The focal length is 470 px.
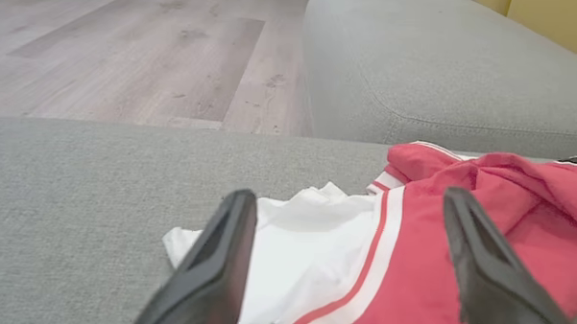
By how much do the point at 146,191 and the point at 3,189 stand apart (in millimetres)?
90

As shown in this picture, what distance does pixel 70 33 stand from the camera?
1822 mm

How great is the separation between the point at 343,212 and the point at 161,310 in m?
0.213

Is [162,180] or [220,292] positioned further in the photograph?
[162,180]

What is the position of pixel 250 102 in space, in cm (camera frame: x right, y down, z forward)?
(-10.9, -17.9, 143.6)

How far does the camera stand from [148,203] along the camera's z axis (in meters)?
0.311

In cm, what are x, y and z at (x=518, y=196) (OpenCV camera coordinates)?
(14.0, 2.1, 27.0)

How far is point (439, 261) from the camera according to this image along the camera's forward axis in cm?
22.8

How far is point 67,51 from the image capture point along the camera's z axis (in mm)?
1653

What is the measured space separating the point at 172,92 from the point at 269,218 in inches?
48.16

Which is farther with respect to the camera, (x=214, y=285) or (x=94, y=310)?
(x=94, y=310)

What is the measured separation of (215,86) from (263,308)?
1.341 meters

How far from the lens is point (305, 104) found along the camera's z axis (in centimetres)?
145.6

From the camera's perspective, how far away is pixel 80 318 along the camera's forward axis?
0.224 metres

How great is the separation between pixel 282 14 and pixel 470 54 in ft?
6.110

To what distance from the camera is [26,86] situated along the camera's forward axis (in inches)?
53.83

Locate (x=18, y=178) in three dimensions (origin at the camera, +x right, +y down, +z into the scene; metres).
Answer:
(-0.179, 0.012, 0.335)

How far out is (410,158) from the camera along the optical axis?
0.990 ft

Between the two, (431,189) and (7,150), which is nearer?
(431,189)

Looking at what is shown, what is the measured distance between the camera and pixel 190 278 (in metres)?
0.081

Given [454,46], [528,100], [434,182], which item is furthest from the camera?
[454,46]

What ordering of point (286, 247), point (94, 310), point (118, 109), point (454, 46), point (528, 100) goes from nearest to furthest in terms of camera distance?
point (94, 310)
point (286, 247)
point (528, 100)
point (454, 46)
point (118, 109)

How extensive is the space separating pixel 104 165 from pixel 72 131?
0.245 feet
